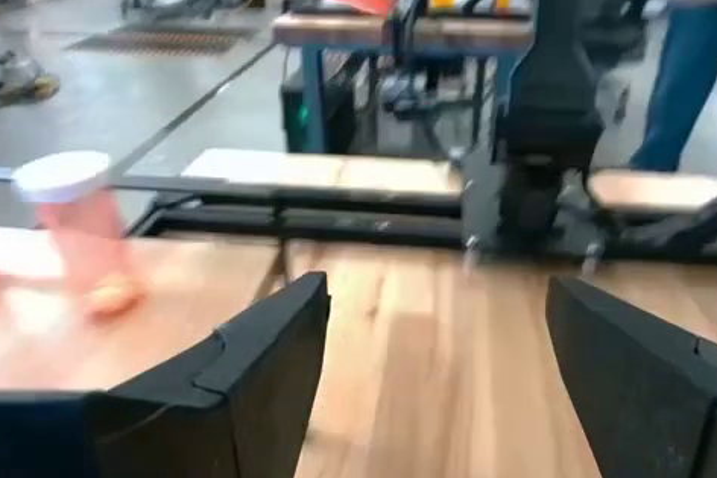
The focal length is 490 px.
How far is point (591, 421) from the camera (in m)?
0.09
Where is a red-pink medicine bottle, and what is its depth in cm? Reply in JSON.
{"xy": [63, 179], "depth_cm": 17.0}
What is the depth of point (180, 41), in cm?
418.7
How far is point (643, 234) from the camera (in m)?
0.45
